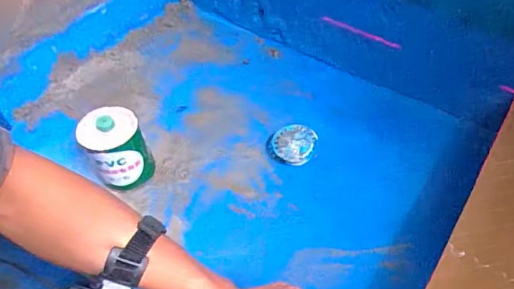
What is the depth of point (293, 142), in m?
0.784
